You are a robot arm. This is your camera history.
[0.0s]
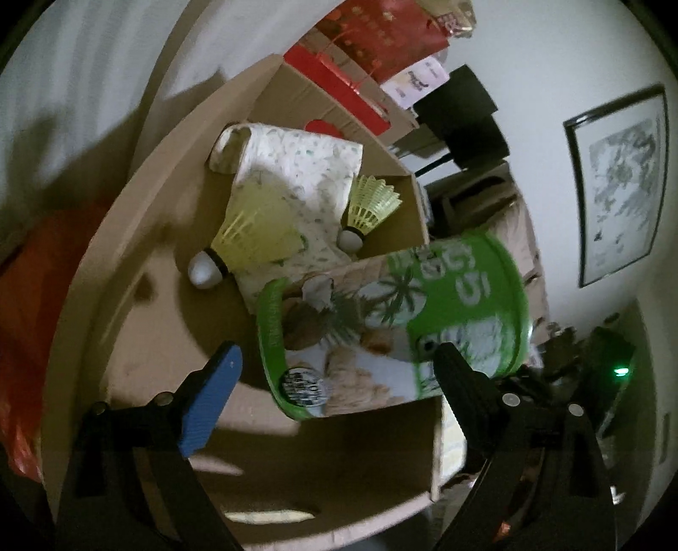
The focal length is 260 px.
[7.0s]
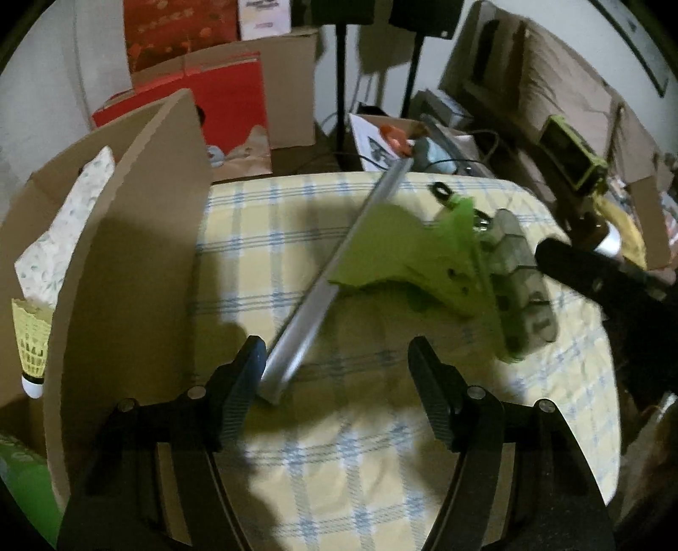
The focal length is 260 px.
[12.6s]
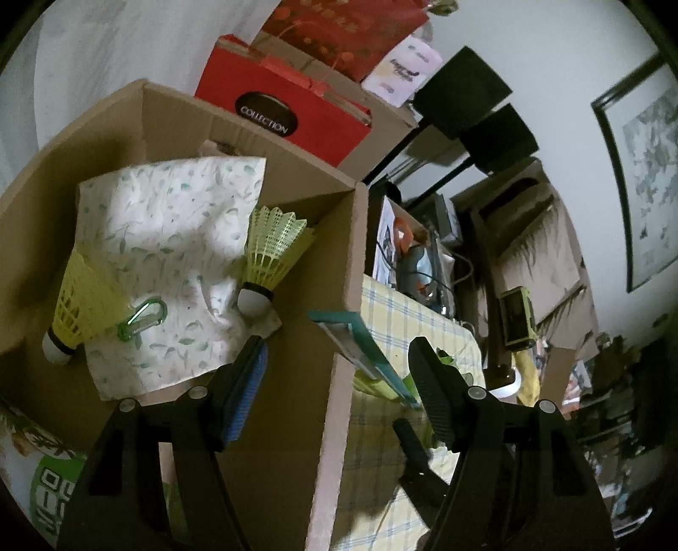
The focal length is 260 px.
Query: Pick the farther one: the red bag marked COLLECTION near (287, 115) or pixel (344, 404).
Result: the red bag marked COLLECTION near (287, 115)
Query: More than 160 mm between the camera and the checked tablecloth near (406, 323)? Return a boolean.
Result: true
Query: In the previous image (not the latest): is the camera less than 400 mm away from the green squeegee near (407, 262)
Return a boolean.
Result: true
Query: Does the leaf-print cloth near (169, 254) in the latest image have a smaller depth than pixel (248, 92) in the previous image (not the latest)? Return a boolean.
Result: true
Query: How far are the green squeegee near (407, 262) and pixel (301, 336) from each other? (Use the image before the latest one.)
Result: approximately 75 mm
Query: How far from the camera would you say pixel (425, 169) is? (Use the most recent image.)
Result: approximately 941 mm
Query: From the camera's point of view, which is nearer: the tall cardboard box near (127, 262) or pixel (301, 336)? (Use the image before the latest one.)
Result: the tall cardboard box near (127, 262)
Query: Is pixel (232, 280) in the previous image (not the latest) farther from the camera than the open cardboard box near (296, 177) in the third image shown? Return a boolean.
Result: false
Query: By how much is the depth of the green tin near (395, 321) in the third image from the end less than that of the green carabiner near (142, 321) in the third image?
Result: 27 mm
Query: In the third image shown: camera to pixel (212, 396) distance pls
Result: approximately 70 mm
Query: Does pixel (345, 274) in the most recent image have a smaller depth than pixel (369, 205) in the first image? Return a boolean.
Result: true
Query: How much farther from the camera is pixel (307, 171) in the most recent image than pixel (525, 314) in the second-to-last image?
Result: 74 mm
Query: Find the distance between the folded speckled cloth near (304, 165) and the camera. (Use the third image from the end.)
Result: approximately 256 mm
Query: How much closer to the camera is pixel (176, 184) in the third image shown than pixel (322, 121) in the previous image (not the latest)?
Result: 685 mm
